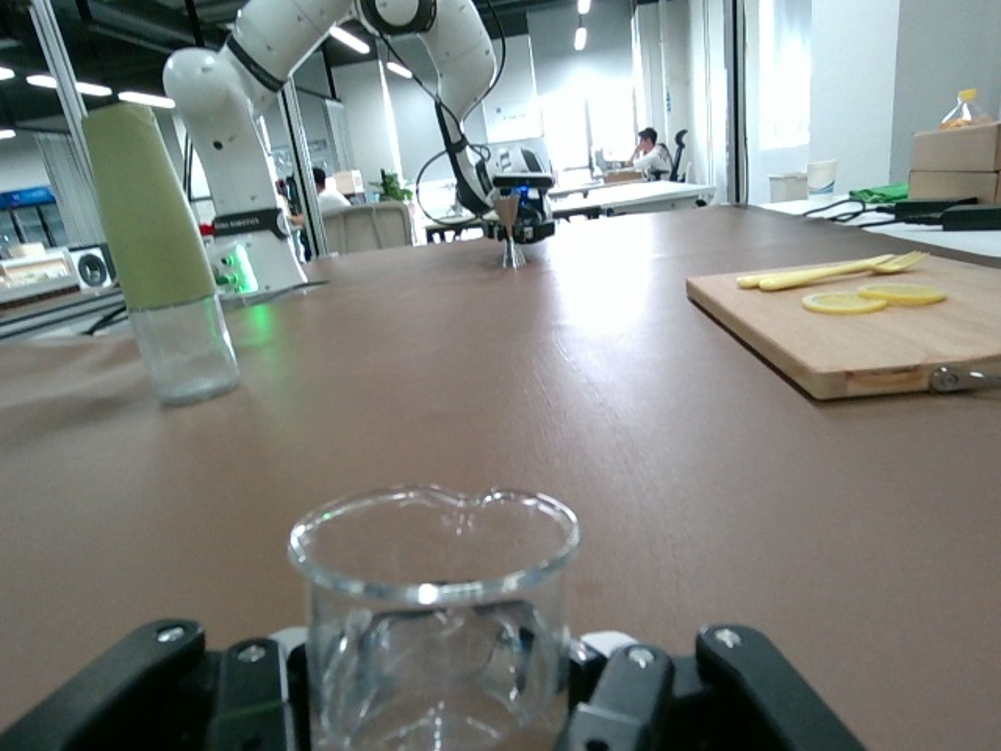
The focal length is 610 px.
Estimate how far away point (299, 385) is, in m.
0.513
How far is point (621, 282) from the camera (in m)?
0.763
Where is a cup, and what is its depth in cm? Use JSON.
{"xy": [434, 603], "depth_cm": 11.6}
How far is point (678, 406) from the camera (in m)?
0.365
